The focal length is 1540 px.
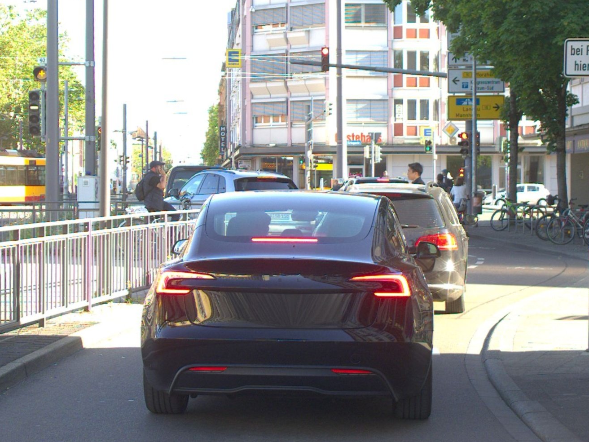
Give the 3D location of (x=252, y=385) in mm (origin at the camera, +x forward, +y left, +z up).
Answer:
(8942, 246, -949)

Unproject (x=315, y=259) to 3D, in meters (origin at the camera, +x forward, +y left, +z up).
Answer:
(8.98, -0.12, -0.22)

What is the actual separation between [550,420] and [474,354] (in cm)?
387

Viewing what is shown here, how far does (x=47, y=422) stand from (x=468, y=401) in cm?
304

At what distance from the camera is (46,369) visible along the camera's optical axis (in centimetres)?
1183

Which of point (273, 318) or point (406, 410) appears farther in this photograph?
point (406, 410)

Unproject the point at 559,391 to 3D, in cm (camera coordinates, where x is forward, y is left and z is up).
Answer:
(1104, -189, -121)

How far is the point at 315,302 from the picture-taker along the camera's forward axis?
352 inches

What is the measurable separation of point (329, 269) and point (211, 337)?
2.70 ft

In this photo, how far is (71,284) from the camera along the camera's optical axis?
1452 centimetres

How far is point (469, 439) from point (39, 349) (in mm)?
4540

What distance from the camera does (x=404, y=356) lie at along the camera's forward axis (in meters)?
9.01

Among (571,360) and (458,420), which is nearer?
(458,420)

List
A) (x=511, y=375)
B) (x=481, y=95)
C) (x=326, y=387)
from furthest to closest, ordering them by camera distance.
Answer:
(x=481, y=95) > (x=511, y=375) > (x=326, y=387)

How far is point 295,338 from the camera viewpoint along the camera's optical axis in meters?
9.02

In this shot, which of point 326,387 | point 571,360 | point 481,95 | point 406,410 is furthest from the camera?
point 481,95

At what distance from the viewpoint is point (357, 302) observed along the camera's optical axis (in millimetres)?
9081

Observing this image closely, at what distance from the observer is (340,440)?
918cm

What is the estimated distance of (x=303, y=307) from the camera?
9.00m

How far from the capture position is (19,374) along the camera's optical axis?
1105cm

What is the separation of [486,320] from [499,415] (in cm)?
639

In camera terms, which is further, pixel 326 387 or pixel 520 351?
pixel 520 351

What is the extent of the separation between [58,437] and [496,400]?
336 centimetres
